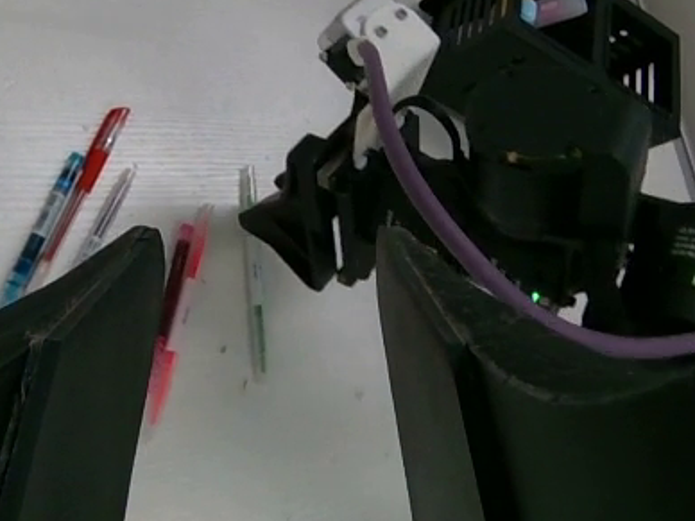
Which of the blue pen at (52, 206) or the red pen at (113, 124) has the larger y coordinate if y increases downward in the image?
A. the red pen
B. the blue pen
B.
With pixel x increasing to the right, is the blue pen at (52, 206)'s x-coordinate minus the image centre's x positive or negative?
A. negative
B. positive
A.
Which vertical line of a 3x3 composition grid lies farther from the blue pen at (52, 206): right or left?
A. right
B. left
A.
Hooking the red pen at (113, 124) and towing it rightward across the picture would take it which way, toward the centre or away from the centre?
A. away from the centre
B. toward the centre
B.
